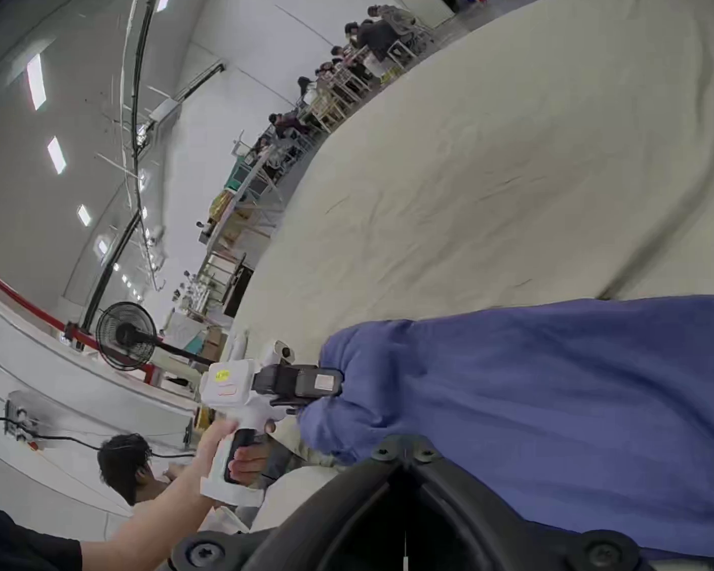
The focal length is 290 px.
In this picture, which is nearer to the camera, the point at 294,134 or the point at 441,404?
the point at 441,404

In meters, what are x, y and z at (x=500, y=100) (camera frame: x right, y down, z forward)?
(0.239, -0.341, 0.407)

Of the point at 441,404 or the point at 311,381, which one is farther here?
the point at 311,381

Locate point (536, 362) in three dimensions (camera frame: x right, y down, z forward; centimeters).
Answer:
(13.4, 5.7, 18.2)

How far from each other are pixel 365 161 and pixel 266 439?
0.72 m

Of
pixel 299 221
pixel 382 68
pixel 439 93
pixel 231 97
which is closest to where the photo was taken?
pixel 439 93

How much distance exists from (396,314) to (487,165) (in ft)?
0.79

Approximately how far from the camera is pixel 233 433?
1.044 ft

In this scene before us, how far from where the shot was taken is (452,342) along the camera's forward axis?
25.2 cm

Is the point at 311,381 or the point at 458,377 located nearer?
the point at 458,377

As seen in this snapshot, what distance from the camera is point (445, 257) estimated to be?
335 mm

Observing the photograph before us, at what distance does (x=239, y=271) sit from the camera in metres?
2.17

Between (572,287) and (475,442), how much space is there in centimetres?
15.2

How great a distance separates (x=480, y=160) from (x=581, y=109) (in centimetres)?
16.9

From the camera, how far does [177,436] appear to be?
5.140 feet

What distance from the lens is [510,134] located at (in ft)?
1.13

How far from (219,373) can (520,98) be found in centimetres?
62.5

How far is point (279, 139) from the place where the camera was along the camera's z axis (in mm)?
5798

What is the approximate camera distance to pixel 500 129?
367 mm

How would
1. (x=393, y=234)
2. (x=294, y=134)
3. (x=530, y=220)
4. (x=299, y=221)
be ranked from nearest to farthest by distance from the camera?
1. (x=530, y=220)
2. (x=393, y=234)
3. (x=299, y=221)
4. (x=294, y=134)

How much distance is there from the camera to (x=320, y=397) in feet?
1.00

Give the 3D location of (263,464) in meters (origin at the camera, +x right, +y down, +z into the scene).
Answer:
(-0.135, 0.235, 0.327)

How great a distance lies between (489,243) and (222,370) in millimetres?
371
